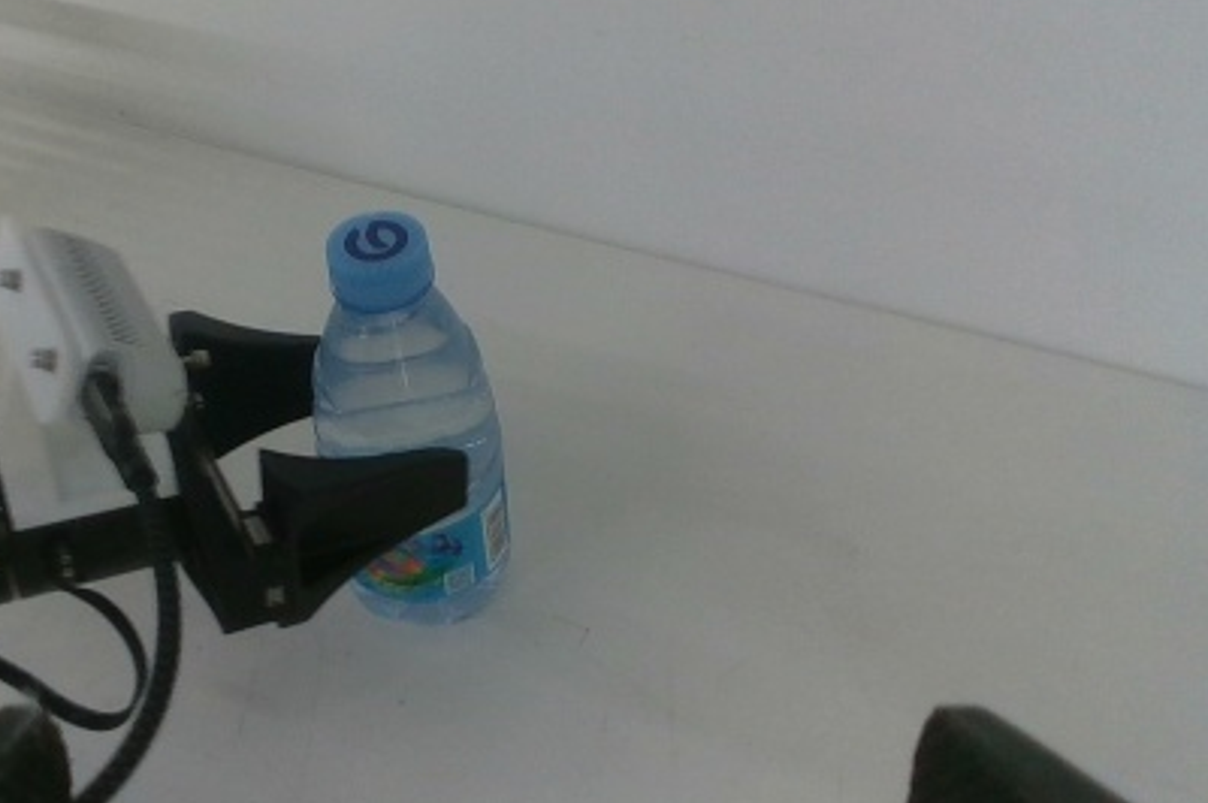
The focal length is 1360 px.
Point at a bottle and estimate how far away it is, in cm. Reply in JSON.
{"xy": [403, 396], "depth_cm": 42.0}
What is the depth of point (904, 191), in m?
0.575
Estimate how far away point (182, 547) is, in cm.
38.5
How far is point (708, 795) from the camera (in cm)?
46.1
